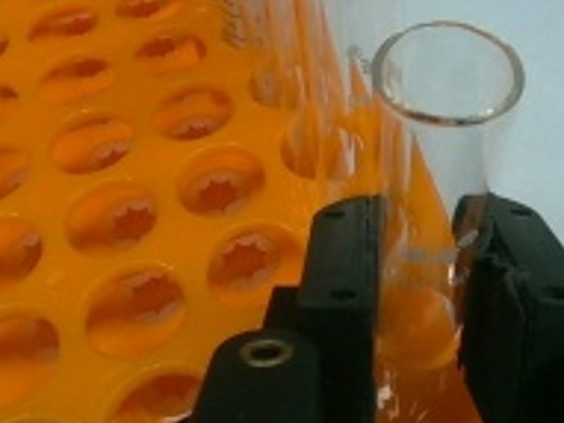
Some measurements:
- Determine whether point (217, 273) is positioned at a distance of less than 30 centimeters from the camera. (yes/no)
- yes
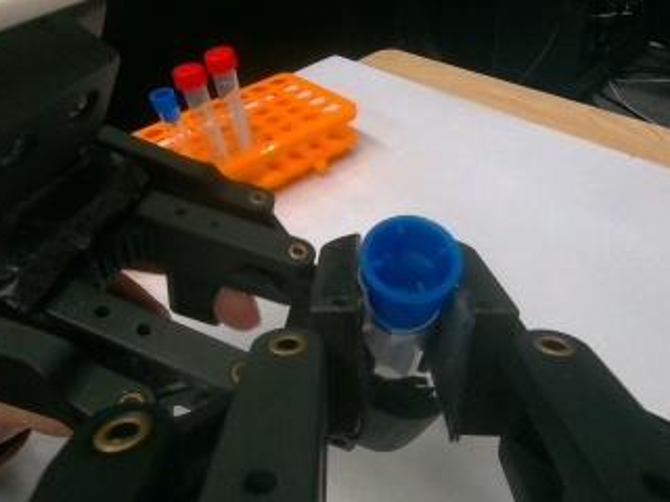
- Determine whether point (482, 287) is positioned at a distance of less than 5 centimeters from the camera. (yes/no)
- no
